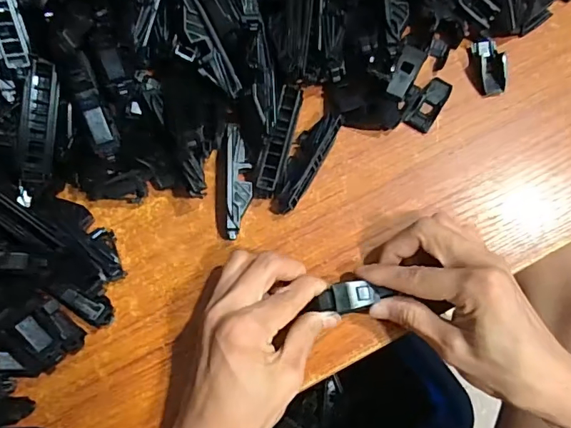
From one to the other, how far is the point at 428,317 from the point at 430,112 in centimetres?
14.8

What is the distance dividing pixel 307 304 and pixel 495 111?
195mm

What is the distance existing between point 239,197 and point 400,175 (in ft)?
0.370

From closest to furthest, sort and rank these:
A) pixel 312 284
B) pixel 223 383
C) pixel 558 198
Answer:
pixel 223 383
pixel 312 284
pixel 558 198

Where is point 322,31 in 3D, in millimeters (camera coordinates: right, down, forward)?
(25, -122, 322)

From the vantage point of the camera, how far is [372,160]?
340mm

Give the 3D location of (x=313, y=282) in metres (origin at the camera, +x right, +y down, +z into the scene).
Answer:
(0.017, 0.042, 0.299)

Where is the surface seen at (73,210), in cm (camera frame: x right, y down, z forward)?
(-14.4, -0.3, 33.5)

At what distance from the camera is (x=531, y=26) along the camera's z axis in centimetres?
35.3

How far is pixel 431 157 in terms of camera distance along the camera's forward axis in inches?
13.35

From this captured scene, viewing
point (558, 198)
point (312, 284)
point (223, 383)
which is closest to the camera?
point (223, 383)

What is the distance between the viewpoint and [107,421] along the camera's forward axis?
1.017 feet

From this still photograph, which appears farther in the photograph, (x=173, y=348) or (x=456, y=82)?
(x=456, y=82)

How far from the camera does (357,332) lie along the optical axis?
0.315 metres

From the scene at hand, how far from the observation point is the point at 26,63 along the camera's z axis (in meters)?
0.290

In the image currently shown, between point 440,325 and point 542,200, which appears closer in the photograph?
point 440,325

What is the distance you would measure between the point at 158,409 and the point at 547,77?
0.352 metres

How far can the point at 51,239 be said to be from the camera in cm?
29.8

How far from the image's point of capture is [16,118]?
29.7cm

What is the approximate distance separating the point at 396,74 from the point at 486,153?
3.33 inches

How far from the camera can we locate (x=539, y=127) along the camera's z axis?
1.120 ft

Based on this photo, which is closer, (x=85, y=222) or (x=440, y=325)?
(x=440, y=325)

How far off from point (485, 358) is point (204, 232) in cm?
19.0
